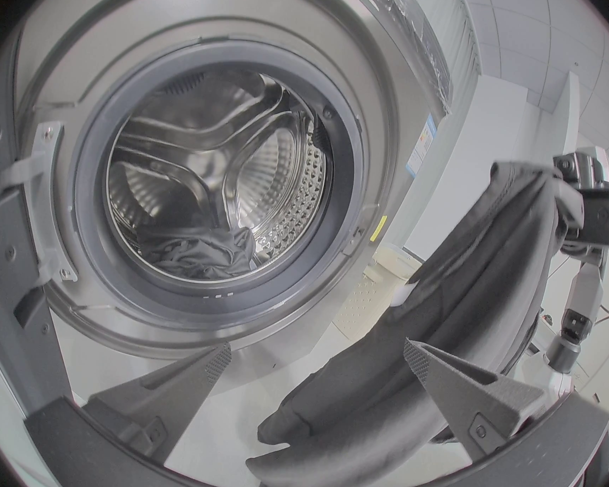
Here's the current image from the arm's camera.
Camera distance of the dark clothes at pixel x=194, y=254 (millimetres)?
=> 292 mm, roughly.
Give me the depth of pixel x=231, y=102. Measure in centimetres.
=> Its depth is about 32.3 cm.
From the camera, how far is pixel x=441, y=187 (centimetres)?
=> 189.7 cm.
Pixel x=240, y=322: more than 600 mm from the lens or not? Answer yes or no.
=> no
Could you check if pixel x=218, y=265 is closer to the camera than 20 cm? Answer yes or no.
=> no
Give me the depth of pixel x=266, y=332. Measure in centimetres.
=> I'd estimate 30.8 cm.
